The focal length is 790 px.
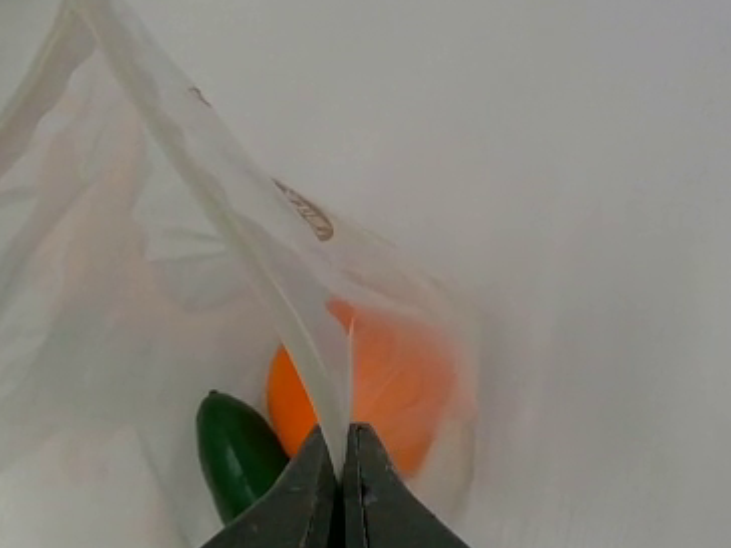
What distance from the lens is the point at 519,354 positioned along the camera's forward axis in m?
0.361

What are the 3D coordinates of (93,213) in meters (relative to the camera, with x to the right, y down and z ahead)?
(-0.135, -0.030, 0.392)

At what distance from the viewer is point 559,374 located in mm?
358

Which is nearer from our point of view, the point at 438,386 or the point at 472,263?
the point at 438,386

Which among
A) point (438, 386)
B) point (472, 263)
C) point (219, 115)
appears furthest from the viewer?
point (219, 115)

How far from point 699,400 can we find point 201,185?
25.3 centimetres

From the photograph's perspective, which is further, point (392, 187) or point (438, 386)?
point (392, 187)

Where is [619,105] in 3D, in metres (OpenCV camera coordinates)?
(0.129, -0.085, 0.406)

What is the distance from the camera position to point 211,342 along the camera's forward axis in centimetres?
36.2

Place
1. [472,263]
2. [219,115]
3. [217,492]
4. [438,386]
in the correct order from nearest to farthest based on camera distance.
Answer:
1. [217,492]
2. [438,386]
3. [472,263]
4. [219,115]

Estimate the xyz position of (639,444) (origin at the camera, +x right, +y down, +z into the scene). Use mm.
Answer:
(122, 76, 346)

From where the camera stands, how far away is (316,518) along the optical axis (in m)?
0.097

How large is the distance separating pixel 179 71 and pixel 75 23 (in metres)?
0.063

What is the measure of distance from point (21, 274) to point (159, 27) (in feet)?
0.492

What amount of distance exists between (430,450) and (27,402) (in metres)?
0.190

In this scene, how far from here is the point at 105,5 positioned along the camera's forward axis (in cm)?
42.5

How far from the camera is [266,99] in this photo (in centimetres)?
41.0

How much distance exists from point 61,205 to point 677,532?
32.8 centimetres

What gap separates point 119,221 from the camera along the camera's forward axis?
389 mm

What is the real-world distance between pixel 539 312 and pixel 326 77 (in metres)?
0.163

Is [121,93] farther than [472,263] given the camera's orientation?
Yes

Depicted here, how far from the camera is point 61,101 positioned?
411mm

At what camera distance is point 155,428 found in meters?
0.355
